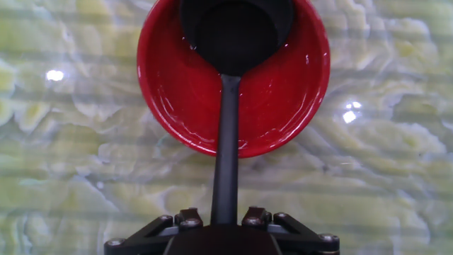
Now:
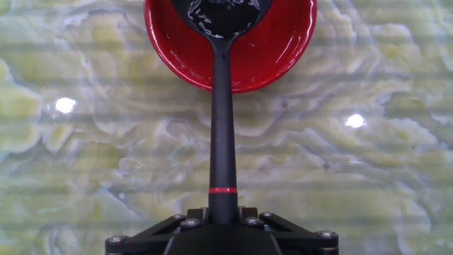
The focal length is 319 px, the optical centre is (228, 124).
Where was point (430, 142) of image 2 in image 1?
[439, 151]
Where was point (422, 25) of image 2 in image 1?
[442, 23]
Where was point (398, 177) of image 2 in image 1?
[400, 186]
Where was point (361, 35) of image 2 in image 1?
[375, 29]
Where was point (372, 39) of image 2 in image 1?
[387, 34]
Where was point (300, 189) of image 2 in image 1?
[295, 191]
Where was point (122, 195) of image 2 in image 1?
[100, 184]
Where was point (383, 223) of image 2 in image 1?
[380, 233]
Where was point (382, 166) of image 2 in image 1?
[385, 172]
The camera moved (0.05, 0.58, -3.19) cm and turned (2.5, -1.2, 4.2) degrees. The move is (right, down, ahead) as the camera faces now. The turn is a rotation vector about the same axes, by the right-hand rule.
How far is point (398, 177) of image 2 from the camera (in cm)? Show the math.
In image 1: (400, 186)
Lens distortion: small
With the camera's turn undone = (400, 186) rotated by (-2.5, 1.2, -4.2) degrees = (415, 188)
Parallax in x = 415 - 398 = 17 px
Pixels from centre = 415 - 228 = 187 px
Depth = (focal length * move right - pixels from centre * move ahead) / parallax = (319 * 0.05 - 187 * (-3.19)) / 17 = (15.95 - (-596.53)) / 17 = 612.48 / 17 = 36.0 cm
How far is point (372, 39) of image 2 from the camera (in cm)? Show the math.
In image 1: (387, 34)
Lens distortion: small
With the camera's turn undone = (387, 34) rotated by (-2.5, 1.2, -4.2) degrees = (387, 36)
Parallax in x = 387 - 372 = 15 px
Pixels from centre = 387 - 228 = 159 px
Depth = (focal length * move right - pixels from centre * move ahead) / parallax = (319 * 0.05 - 159 * (-3.19)) / 15 = (15.95 - (-507.21)) / 15 = 523.16 / 15 = 34.9 cm
